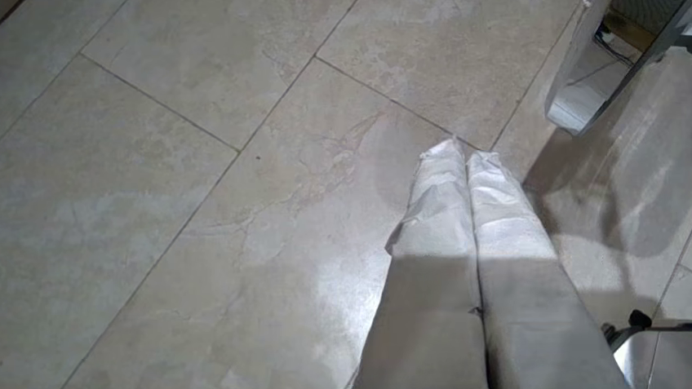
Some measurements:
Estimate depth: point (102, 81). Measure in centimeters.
About 93 centimeters
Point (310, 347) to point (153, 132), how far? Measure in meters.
About 0.43 meters
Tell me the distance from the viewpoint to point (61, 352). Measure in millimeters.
About 821 millimeters
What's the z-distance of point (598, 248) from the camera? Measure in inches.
About 31 inches
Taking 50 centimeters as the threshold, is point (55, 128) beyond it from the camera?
Yes
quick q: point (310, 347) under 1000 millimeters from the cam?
Yes
